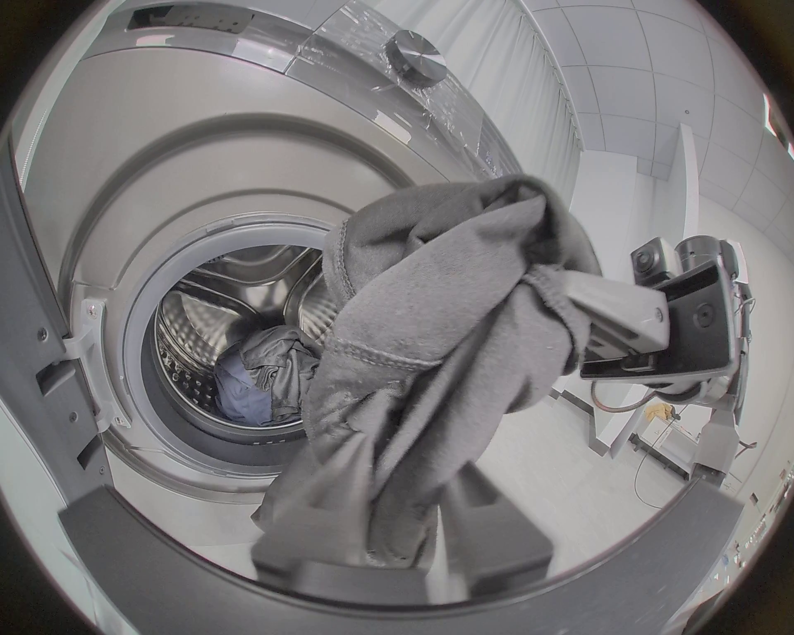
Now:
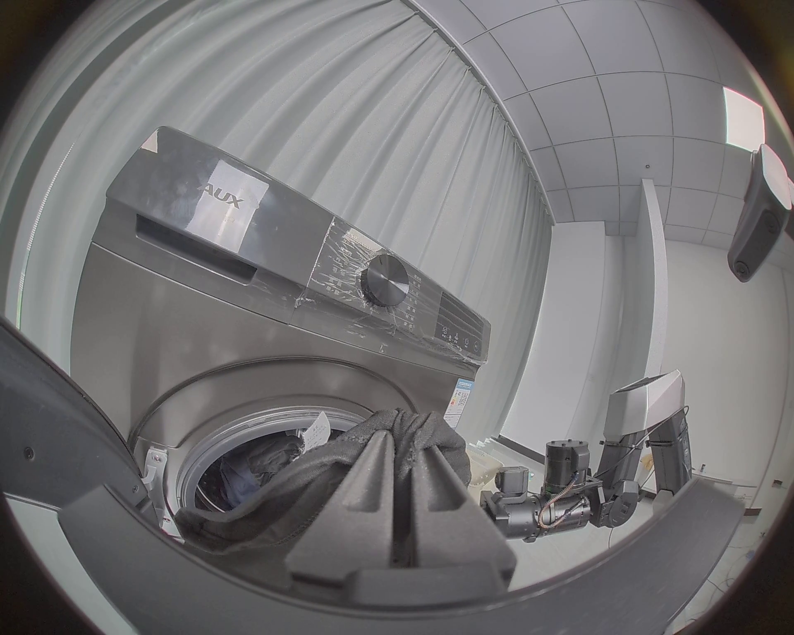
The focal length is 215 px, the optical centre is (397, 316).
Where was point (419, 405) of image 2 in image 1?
hidden
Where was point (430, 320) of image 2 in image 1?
[472, 133]
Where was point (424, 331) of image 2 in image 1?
[465, 140]
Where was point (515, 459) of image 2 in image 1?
hidden
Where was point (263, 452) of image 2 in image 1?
[258, 344]
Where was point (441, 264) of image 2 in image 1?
hidden
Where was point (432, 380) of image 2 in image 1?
hidden
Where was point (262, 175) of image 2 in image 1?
out of view
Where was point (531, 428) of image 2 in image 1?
hidden
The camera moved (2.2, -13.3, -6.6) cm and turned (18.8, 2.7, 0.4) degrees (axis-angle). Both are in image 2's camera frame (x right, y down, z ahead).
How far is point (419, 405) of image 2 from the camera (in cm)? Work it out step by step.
In image 1: hidden, so can't triangulate
Estimated depth ≈ 32.6 cm
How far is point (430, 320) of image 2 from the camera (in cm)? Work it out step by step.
In image 1: (472, 133)
Lens distortion: too large to triangulate
Estimated depth ≈ 30.2 cm
